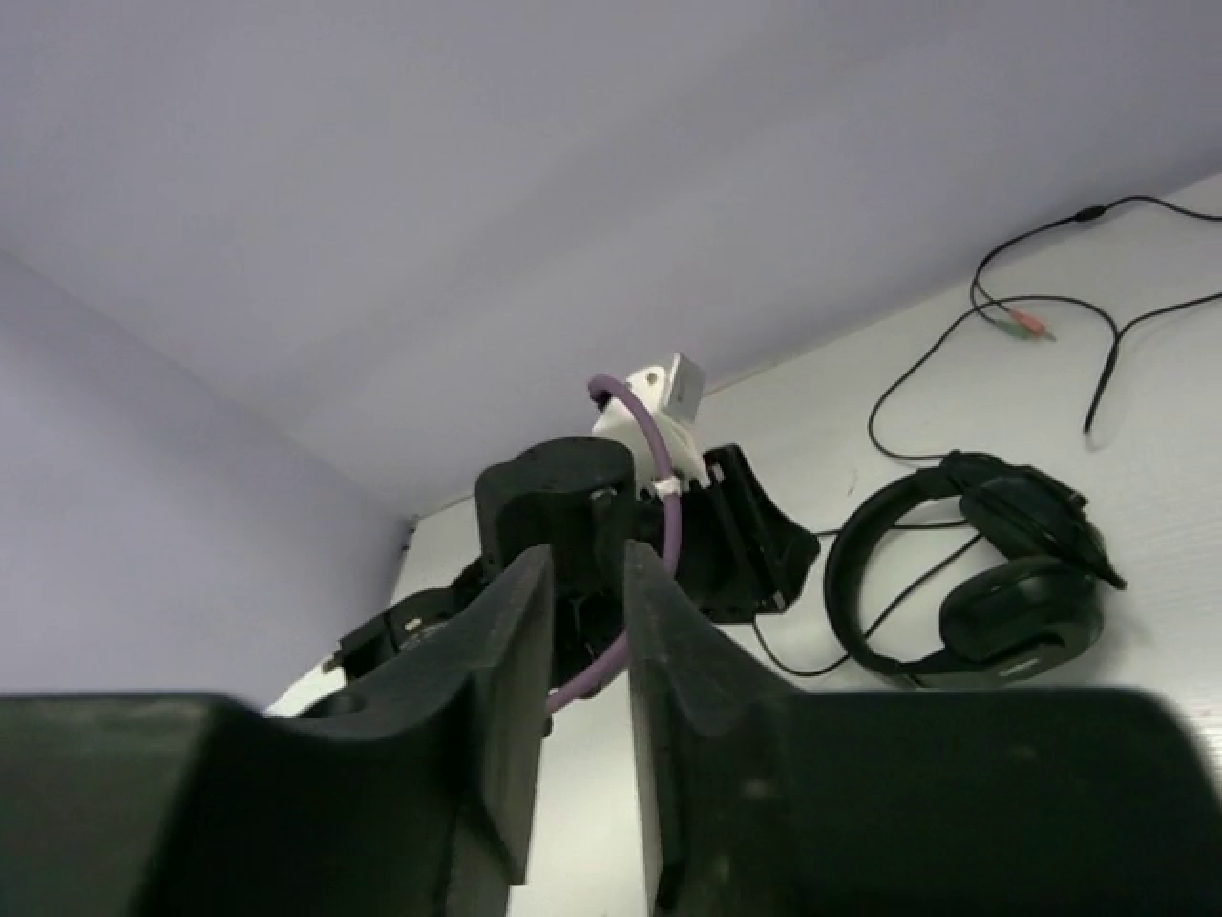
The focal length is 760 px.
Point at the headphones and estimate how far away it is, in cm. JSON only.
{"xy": [1024, 616], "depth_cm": 41.3}
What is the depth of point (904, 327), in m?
0.69
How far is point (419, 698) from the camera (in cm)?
7.5
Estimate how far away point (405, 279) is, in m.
0.79
